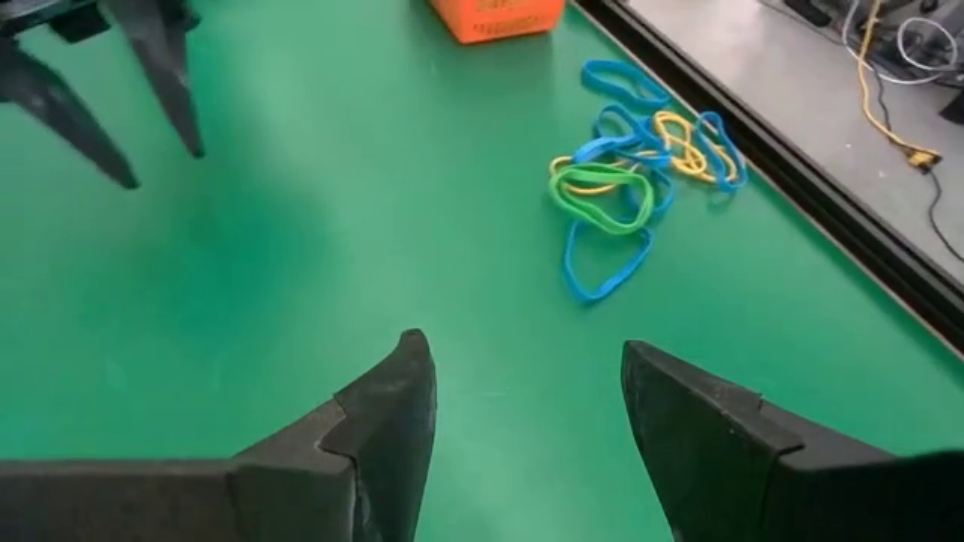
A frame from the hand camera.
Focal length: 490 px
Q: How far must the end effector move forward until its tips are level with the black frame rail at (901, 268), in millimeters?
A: That'd be 186 mm.
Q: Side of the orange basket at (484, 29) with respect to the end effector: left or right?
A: I'd say left.
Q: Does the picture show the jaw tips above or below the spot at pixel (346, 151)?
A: In the picture, the jaw tips are below the spot at pixel (346, 151).
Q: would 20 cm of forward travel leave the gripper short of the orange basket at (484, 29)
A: Yes.
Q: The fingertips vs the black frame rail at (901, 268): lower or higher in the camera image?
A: The fingertips are lower in the camera image.
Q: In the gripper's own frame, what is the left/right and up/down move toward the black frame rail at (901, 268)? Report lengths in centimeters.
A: Move 24.3 cm to the right and 4.7 cm down.
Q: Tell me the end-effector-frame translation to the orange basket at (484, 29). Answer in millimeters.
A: The TCP reaches the orange basket at (484, 29) after a tool-frame translation of 16 mm to the left, 101 mm up and 342 mm forward.
